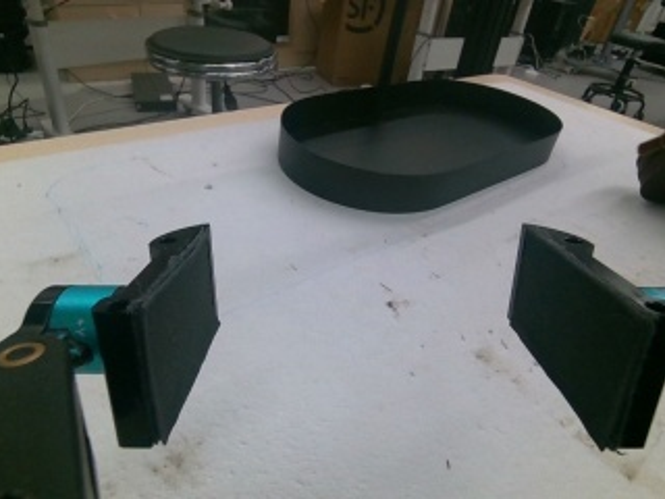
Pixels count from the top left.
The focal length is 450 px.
The spot at pixel (383,260) and the spot at pixel (17,117) differ in depth, and the closer of them is the spot at pixel (383,260).
The photo places the spot at pixel (437,36) at a depth of 216 cm.
Measured from the camera, the spot at pixel (260,348) is 20 cm away.
Between the spot at pixel (154,82) and the spot at pixel (439,271), the one that lies farther from the camera is the spot at pixel (154,82).
In camera coordinates, the spot at pixel (418,337) has a depth of 22 cm.
Going straight from the spot at pixel (154,82) to the spot at pixel (437,36) covers 137 cm.
